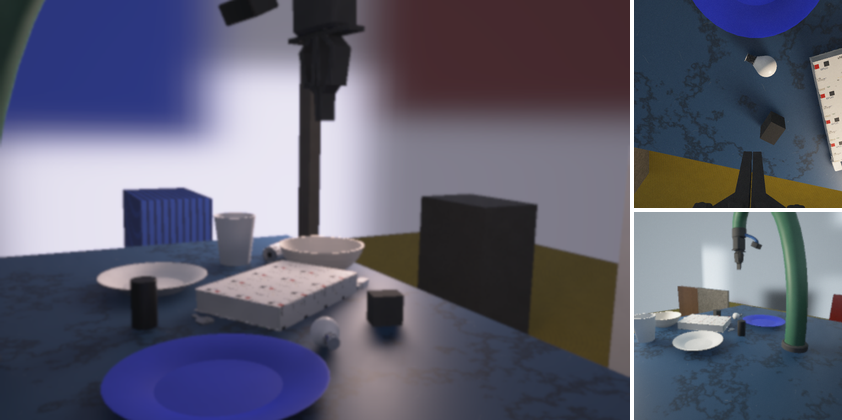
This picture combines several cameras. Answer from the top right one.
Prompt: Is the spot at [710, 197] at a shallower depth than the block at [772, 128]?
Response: No

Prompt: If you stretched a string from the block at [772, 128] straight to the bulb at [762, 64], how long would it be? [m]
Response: 0.120 m

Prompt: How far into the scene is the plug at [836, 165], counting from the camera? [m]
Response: 0.444 m

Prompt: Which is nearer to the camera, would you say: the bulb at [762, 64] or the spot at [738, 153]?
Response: The bulb at [762, 64]

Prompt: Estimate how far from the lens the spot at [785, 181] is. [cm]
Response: 172.5 cm

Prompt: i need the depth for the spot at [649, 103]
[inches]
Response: 17.8 in

